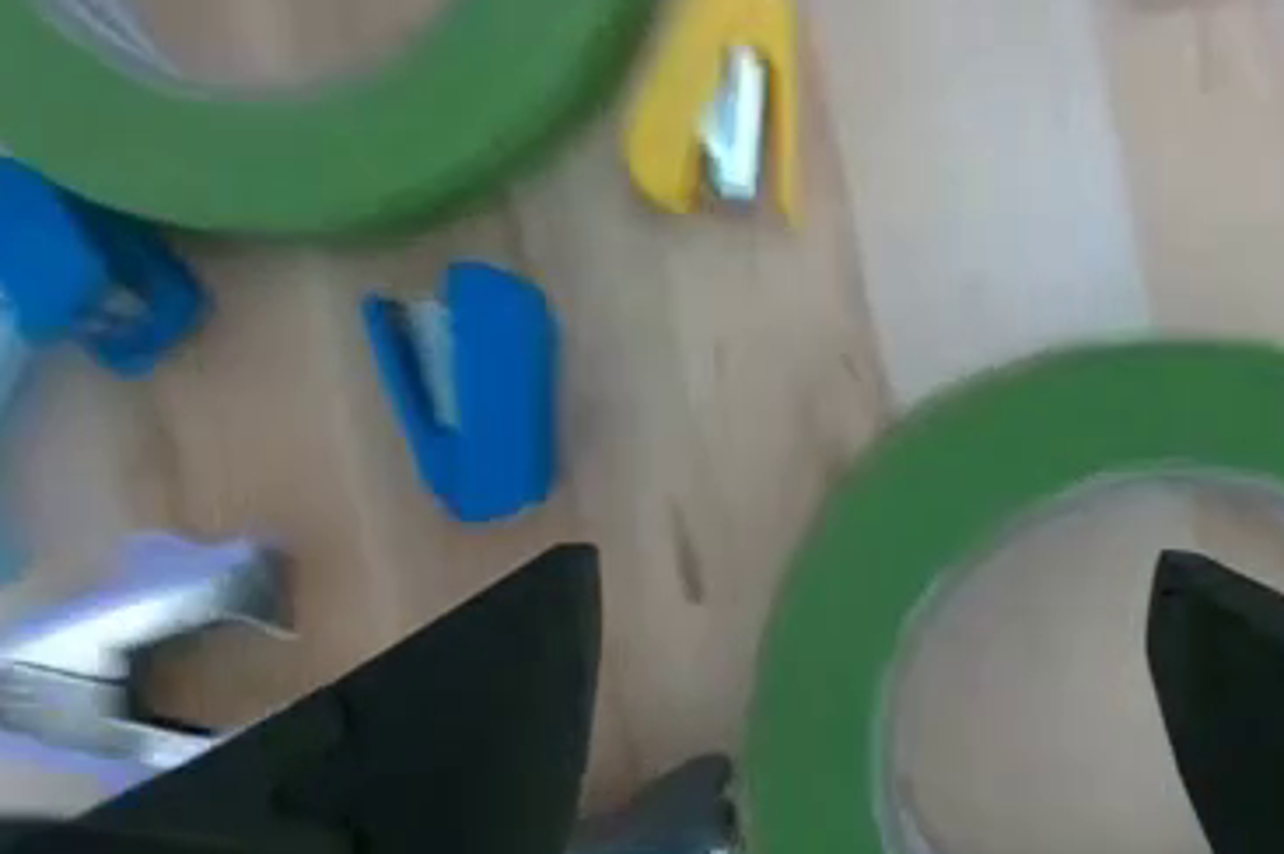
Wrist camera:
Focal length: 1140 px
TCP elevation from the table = 75 mm
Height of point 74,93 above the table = 24 mm
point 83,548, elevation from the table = 0 mm
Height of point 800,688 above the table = 22 mm
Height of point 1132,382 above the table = 23 mm
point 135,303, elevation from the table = 15 mm
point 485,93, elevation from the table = 24 mm
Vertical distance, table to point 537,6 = 24 mm
